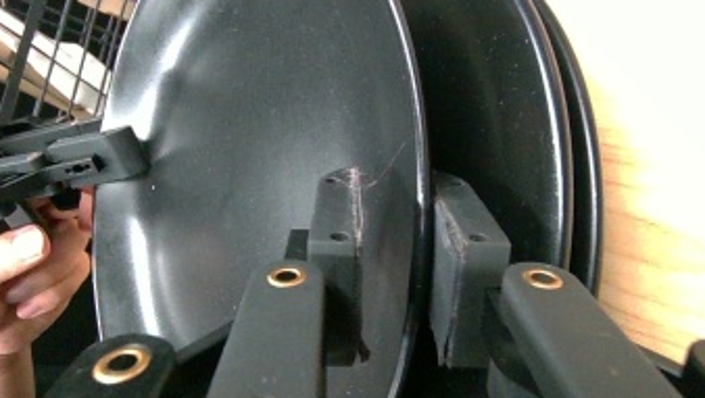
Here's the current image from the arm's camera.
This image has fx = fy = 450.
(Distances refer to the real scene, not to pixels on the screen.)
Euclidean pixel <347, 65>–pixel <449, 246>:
7.9 cm
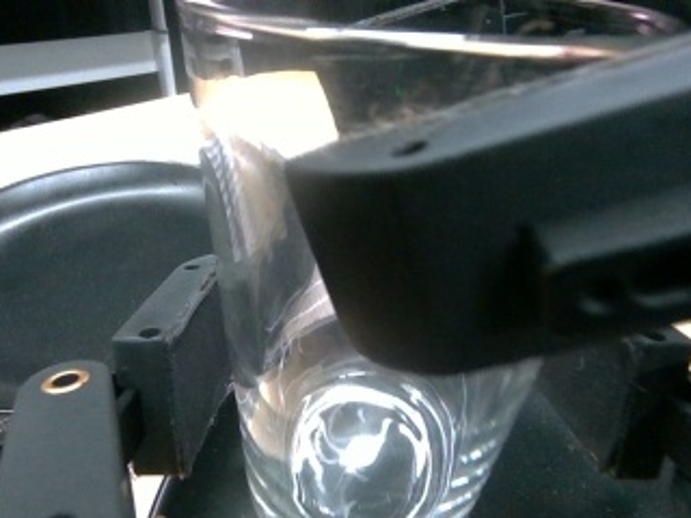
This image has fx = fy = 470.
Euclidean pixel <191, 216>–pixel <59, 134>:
20.5 cm
